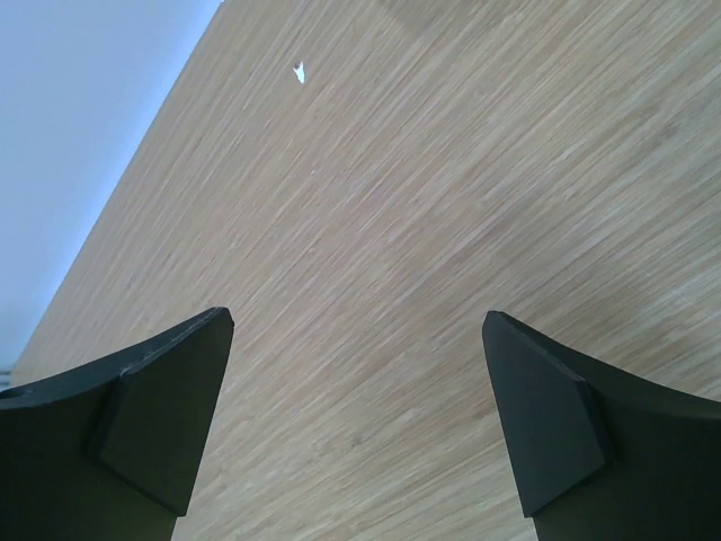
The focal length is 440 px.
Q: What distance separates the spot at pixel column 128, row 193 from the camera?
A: 21.2 inches.
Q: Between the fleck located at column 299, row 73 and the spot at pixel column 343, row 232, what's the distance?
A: 5.8 inches.
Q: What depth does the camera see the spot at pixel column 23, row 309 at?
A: 27.8 inches.
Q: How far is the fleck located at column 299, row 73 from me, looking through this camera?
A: 13.6 inches.
